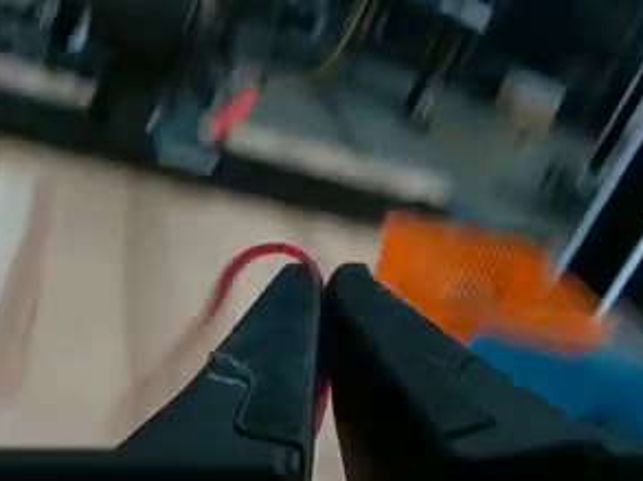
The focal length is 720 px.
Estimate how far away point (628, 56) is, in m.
4.187
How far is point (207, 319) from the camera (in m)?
0.442
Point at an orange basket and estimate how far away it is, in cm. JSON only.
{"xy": [475, 280], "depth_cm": 58.8}
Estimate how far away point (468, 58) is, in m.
4.394
